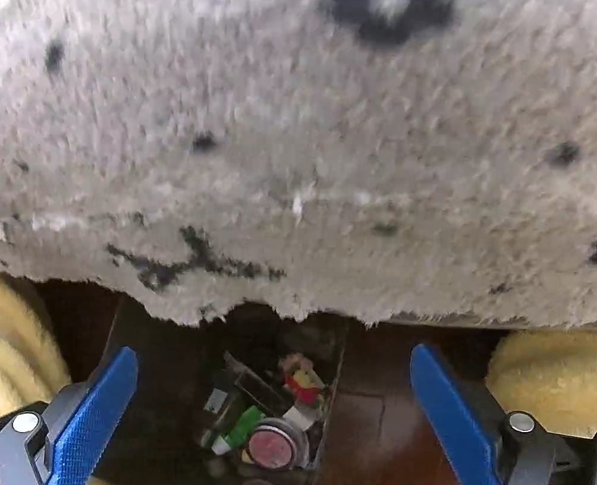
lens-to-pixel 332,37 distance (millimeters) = 75
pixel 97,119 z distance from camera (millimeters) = 102
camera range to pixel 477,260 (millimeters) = 126
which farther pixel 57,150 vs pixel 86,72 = pixel 57,150
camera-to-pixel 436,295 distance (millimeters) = 155
